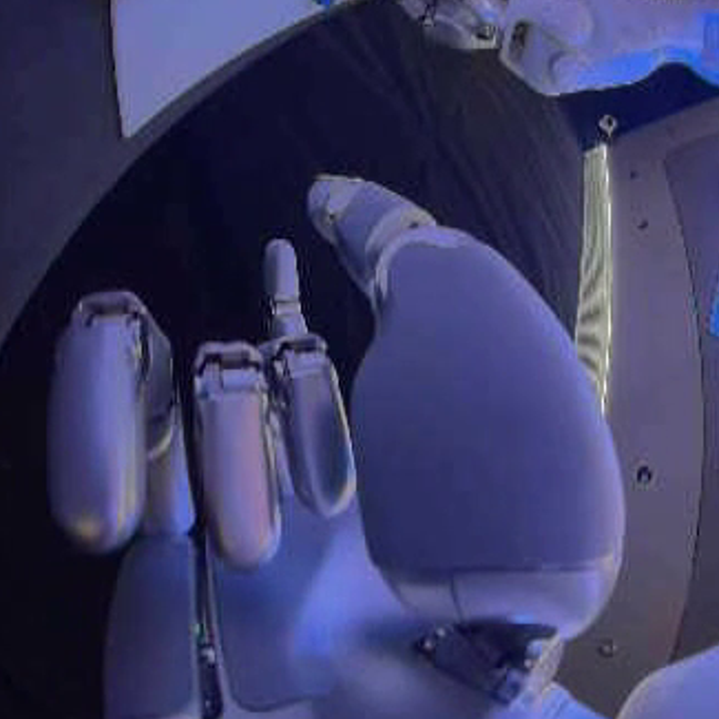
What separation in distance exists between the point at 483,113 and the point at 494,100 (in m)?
0.18

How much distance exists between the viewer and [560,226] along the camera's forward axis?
1529mm

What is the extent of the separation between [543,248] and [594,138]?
1.94 metres

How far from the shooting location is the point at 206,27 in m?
0.14

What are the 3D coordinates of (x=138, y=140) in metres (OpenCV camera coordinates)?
(-0.189, -0.142, 0.181)

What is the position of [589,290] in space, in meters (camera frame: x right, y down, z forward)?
(1.511, -0.315, 1.588)

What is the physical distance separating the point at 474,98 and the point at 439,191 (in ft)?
1.79

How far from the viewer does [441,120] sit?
0.89m

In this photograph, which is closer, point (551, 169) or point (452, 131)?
point (452, 131)

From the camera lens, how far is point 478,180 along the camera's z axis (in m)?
1.01

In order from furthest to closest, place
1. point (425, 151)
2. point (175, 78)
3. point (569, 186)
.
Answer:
point (569, 186)
point (425, 151)
point (175, 78)

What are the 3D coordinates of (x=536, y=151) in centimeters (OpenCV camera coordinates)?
(104.9, -94.3, 137.9)

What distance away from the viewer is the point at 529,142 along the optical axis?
4.358 ft

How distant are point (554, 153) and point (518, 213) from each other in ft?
2.87

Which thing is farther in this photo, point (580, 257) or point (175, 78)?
point (580, 257)

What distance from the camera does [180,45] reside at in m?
0.14

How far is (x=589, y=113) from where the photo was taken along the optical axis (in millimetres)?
1915

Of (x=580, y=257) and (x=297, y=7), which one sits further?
(x=580, y=257)

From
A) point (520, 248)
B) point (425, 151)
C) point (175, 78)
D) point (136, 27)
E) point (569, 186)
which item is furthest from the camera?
point (569, 186)

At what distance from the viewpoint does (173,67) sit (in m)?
0.15

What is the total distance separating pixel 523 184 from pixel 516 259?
379 millimetres

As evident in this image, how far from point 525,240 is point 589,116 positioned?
2090mm

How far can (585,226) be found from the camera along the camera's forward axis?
5.925 ft
